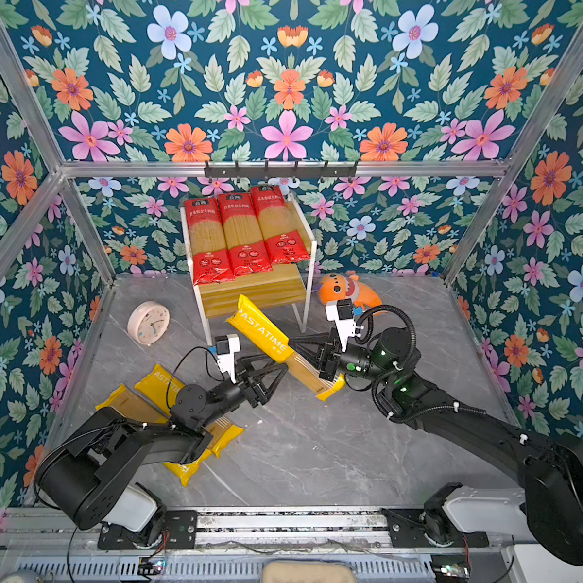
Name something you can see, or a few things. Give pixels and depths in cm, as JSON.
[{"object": "pink round alarm clock", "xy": [149, 321], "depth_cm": 101.5}]
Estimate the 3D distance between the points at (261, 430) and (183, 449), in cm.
30.6
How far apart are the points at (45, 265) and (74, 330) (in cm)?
22.9
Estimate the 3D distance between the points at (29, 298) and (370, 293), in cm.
94.9
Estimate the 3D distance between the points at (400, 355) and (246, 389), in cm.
28.5
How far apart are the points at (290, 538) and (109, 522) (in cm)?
38.8
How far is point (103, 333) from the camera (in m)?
1.108
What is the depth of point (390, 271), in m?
1.258
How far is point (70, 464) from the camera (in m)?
0.459
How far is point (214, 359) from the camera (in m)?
0.699
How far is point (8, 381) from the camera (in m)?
0.807
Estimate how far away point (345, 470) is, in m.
0.838
